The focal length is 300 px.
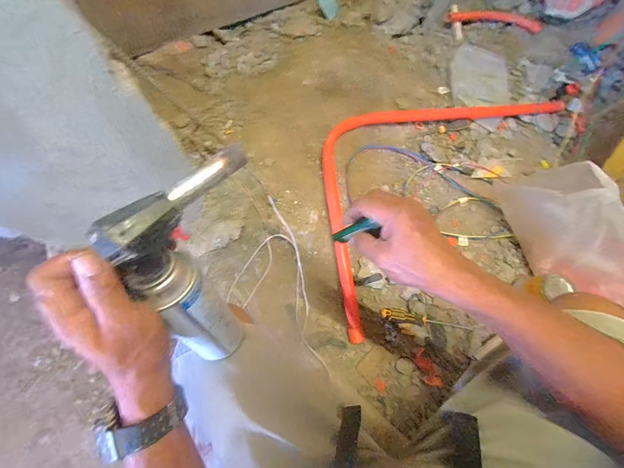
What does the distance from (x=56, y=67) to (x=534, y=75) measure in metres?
1.346

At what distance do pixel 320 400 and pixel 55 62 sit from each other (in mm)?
663

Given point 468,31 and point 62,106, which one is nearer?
point 62,106

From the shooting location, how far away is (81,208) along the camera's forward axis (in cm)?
43.3

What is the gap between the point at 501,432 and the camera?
36.8 centimetres

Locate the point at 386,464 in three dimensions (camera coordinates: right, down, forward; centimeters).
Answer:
(10.7, 32.9, 42.3)

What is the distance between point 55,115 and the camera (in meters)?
0.338

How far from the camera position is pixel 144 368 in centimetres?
25.0

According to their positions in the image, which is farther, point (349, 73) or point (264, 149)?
point (349, 73)

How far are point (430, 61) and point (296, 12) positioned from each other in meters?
0.526

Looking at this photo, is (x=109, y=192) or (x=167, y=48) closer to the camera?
(x=109, y=192)

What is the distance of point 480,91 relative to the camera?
101.9 cm

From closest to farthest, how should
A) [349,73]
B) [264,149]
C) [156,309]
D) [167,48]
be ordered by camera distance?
[156,309] → [264,149] → [349,73] → [167,48]

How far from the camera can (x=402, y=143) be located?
93.6cm

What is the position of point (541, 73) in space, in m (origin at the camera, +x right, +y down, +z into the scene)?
(0.797, -0.557, 1.029)

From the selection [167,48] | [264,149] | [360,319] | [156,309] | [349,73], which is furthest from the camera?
[167,48]

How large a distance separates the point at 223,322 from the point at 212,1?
120.8 cm

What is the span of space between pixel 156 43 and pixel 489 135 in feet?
3.906

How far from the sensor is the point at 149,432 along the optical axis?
0.252m

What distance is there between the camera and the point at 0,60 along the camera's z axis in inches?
10.75

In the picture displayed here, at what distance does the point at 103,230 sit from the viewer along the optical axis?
0.221m

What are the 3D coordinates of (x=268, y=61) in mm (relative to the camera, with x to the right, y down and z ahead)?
(-150, -596, 1022)

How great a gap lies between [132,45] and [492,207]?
1.275m
